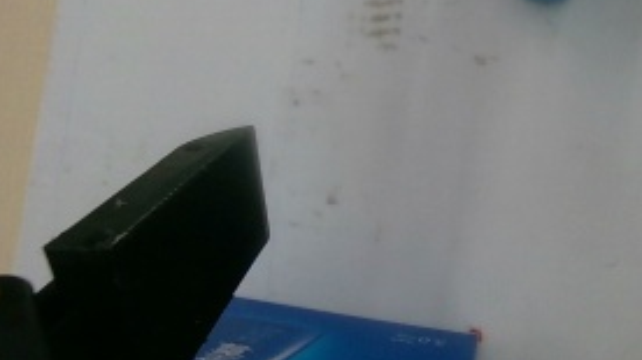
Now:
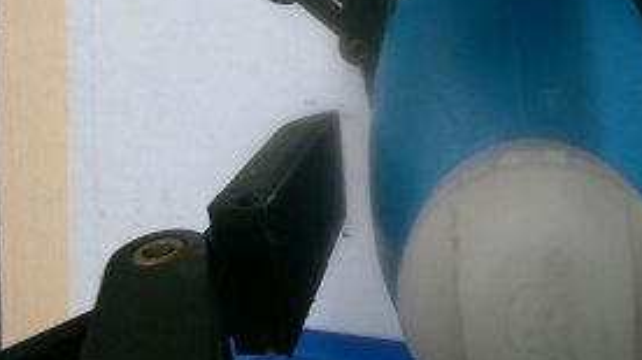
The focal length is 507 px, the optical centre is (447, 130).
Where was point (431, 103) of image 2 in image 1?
moved
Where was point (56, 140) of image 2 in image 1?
[31, 90]
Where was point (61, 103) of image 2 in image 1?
[43, 52]
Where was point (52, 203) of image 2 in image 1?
[13, 157]
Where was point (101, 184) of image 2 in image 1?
[72, 137]
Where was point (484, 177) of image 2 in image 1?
moved
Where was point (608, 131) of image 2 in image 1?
moved
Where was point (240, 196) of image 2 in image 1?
on the gripper
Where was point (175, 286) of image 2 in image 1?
on the gripper
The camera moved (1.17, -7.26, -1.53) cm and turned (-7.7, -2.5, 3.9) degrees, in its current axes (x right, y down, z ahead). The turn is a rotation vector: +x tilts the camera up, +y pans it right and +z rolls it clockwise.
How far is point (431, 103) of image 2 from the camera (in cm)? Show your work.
Same point in image 1: it moved, so can't triangulate
Estimated depth ≈ 6.8 cm
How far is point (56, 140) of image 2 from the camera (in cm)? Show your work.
Same point in image 1: (31, 90)
Lens distortion: small
With the camera's turn undone = (31, 90) rotated by (7.7, 2.5, -3.9) degrees = (57, 50)
Shift in y = 50 - 140 = -90 px
Pixels from centre = 50 - 130 = -80 px
Depth = (focal length · move down - pixels from centre · move ahead) / shift = (507 · (-7.26) - (-80) · (-1.53)) / (-90) = (-3680.82 - 122.4) / (-90) = -3803.22 / (-90) = 42.3 cm
